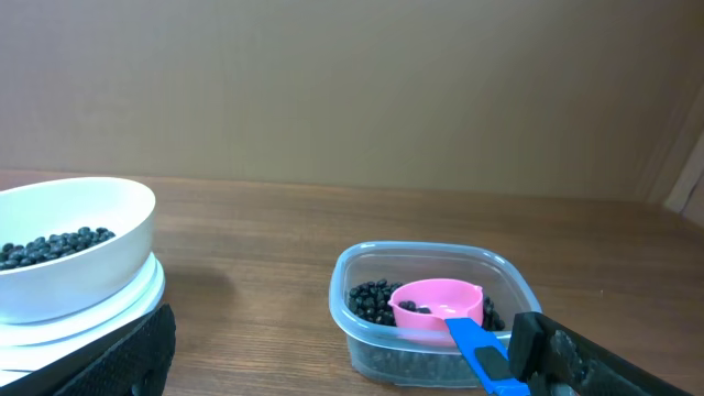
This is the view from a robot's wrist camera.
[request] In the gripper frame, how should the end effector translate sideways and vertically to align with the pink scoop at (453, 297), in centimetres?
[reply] 9.3 right / 14.3 down
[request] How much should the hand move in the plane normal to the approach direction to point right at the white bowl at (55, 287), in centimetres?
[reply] 21.4 left / 9.5 down
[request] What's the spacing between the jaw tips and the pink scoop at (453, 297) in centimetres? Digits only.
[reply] 25.0
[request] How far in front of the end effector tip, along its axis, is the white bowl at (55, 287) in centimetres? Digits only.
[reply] 13.3
